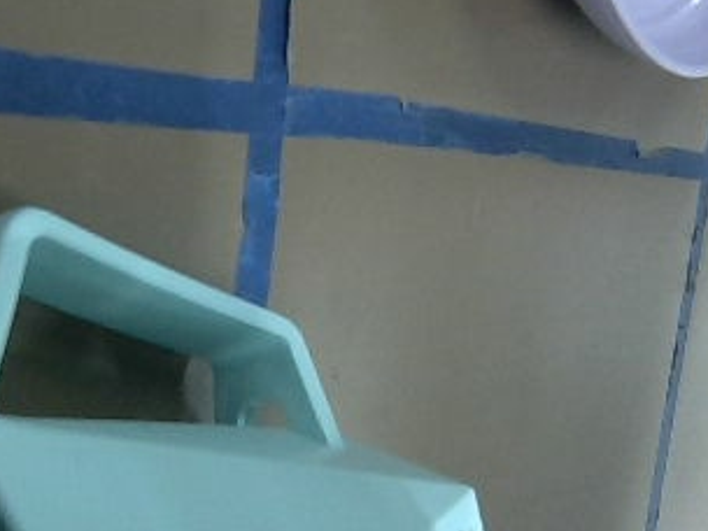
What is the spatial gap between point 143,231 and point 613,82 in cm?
19.0

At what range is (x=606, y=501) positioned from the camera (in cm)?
38.3

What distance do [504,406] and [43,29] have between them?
18.8 cm

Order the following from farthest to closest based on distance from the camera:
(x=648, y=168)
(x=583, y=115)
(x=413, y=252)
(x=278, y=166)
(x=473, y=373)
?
(x=648, y=168) → (x=583, y=115) → (x=473, y=373) → (x=413, y=252) → (x=278, y=166)

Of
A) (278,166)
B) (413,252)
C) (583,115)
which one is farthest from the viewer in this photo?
(583,115)

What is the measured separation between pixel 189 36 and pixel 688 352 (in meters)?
0.29

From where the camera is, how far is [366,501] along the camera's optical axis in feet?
0.55

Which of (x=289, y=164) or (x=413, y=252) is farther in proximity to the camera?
(x=413, y=252)

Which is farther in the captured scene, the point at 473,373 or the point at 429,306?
the point at 473,373

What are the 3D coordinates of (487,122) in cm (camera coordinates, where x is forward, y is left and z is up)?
(28.0, -3.3, 3.6)

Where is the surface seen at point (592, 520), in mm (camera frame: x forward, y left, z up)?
(376, -80, -87)

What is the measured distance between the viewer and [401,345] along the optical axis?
264mm

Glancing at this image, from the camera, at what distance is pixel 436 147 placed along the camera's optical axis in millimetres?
263

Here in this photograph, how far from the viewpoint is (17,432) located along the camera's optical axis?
4.80 inches

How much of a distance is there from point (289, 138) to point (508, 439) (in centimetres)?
13.7

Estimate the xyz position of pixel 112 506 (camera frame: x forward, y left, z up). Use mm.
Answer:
(123, 28, -28)

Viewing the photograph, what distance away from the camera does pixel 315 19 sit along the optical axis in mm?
221

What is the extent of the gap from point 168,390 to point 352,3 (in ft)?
0.29

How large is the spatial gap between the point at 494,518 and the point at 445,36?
5.54 inches

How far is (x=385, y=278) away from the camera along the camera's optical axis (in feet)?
0.83

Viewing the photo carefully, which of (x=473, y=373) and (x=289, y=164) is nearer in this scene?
(x=289, y=164)

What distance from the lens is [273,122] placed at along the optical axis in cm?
21.5

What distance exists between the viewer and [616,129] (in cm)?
34.1
